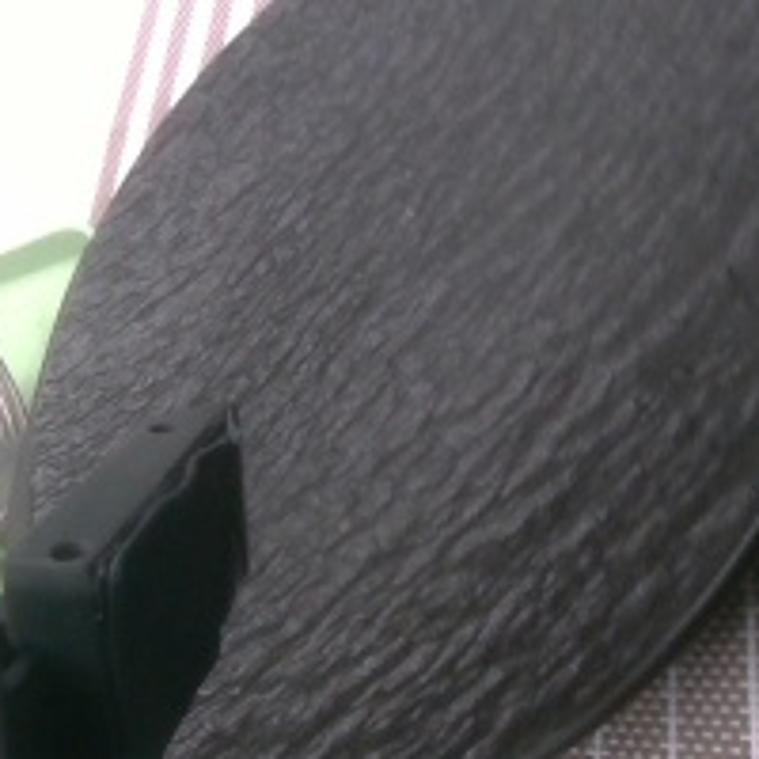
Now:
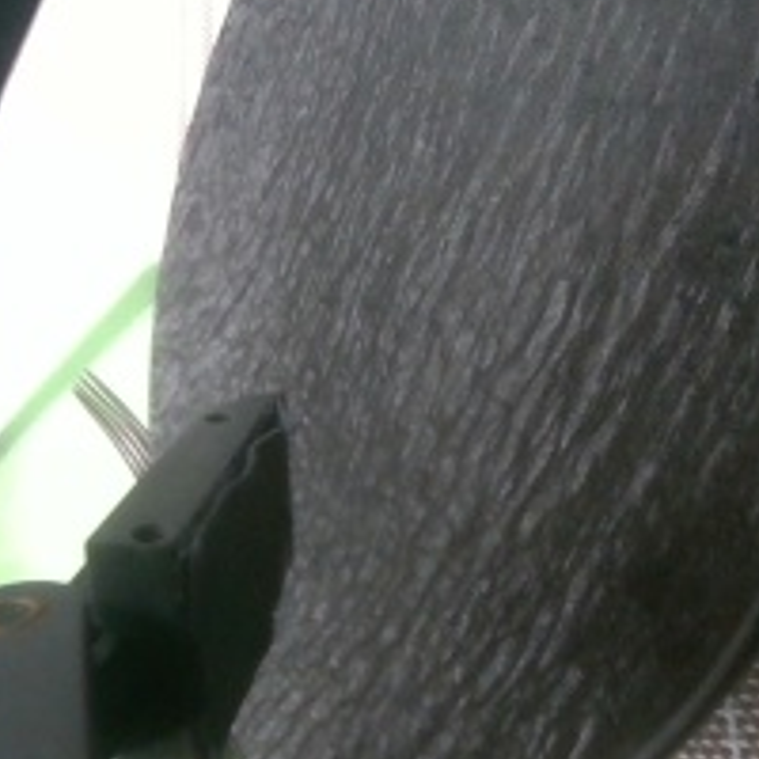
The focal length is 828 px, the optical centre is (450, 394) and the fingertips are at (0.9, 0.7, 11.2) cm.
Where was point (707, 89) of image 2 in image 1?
[686, 255]
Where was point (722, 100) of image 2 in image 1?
[698, 268]
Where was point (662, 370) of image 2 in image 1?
[609, 451]
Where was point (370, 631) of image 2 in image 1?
[270, 622]
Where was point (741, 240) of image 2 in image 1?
[697, 372]
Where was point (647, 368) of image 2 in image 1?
[596, 448]
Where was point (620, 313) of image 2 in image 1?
[578, 400]
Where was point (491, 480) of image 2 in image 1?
[426, 509]
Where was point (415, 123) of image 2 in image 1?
[408, 195]
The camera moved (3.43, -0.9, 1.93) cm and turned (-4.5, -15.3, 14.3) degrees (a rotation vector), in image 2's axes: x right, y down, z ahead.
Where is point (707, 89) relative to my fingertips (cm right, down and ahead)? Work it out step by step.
Same point in image 1: (686, 255)
Lens distortion: small
Without the rotation = (686, 255) rotated by (4.5, 15.3, -14.3) degrees = (898, 75)
Shift in x = 898 − 707 = 191 px
Pixels from centre = 898 − 450 = 448 px
Depth = (focal length × move right − pixels from centre × move ahead) / shift = (828 × 3.43 − 448 × 1.93) / 191 = (2840.04 − 864.64) / 191 = 1975.4 / 191 = 10.3 cm
Right of the camera = (x − centre x) × depth / focal length = (707 − 450) × 10.3 / 828 = 3.2 cm
Down from the camera = (y − centre y) × depth / focal length = (89 − 394) × 10.3 / 828 = -3.8 cm
From the fingertips = (right, down, depth) − fingertips = (3.2, -3.8, 10.3) − (0.9, 0.7, 11.2) = (2.3, -4.5, -0.9) cm
Between the fingers? no
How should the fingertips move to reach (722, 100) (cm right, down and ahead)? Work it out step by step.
Same point in image 1: (698, 268)
Lens distortion: small
Without the rotation = (698, 268) rotated by (4.5, 15.3, -14.3) degrees = (916, 85)
Shift in x = 916 − 722 = 194 px
Pixels from centre = 916 − 450 = 466 px
Depth = (focal length × move right − pixels from centre × move ahead) / shift = (828 × 3.43 − 466 × 1.93) / 194 = (2840.04 − 899.38) / 194 = 1940.66 / 194 = 10.0 cm
Right of the camera = (x − centre x) × depth / focal length = (722 − 450) × 10.0 / 828 = 3.3 cm
Down from the camera = (y − centre y) × depth / focal length = (100 − 394) × 10.0 / 828 = -3.6 cm
From the fingertips = (right, down, depth) − fingertips = (3.3, -3.6, 10.0) − (0.9, 0.7, 11.2) = (2.4, -4.3, -1.2) cm
Between the fingers? no
